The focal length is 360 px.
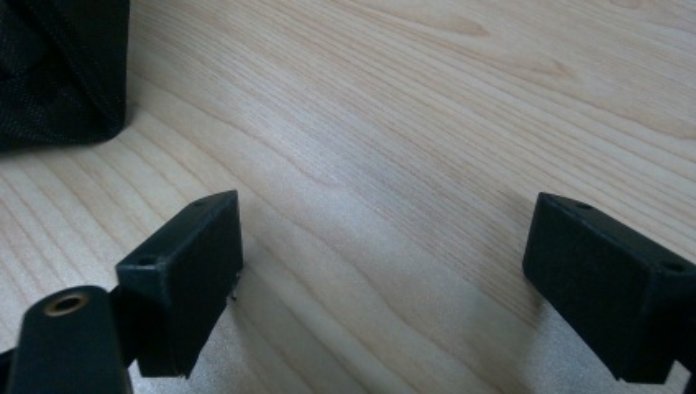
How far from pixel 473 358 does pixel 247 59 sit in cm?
12.8

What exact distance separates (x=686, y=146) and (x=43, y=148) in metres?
0.22

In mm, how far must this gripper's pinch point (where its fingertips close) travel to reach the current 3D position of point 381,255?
14

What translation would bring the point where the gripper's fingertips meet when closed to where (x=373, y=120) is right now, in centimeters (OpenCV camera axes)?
(0.0, -3.3, 1.2)

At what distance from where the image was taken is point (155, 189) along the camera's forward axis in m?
0.11

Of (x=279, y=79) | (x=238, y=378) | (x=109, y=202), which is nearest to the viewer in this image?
(x=238, y=378)

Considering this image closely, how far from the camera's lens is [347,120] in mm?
125

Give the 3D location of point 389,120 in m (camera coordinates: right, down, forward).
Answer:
(0.015, -0.027, 0.125)

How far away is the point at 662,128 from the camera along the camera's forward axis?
0.12 m

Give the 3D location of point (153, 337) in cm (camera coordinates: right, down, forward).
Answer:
(-3.4, 2.4, 6.2)

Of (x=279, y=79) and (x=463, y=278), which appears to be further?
(x=279, y=79)

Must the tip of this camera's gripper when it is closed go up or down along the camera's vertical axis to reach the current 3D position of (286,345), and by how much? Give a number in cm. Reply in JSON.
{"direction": "down", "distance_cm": 3.2}

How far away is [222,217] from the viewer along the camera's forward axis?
3.09 inches

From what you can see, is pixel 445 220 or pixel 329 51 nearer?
pixel 445 220

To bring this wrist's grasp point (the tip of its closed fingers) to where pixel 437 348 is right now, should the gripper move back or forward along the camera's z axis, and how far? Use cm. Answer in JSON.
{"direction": "back", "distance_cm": 2.1}

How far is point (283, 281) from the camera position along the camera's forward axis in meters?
0.10

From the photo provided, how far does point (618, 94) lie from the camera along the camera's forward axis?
0.428ft

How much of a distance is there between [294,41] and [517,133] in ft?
0.30

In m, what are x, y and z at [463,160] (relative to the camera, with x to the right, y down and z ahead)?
(0.038, -0.012, 0.118)

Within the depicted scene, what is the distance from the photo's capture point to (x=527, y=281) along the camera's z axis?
10.0 cm

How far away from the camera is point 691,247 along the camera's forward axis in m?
0.10

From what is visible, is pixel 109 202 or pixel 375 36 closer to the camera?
pixel 109 202

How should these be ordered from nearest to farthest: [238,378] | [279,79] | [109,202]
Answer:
[238,378] < [109,202] < [279,79]

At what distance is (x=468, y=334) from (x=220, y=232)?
0.222 ft

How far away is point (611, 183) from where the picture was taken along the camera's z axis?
0.373 feet

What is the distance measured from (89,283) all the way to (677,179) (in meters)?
0.18
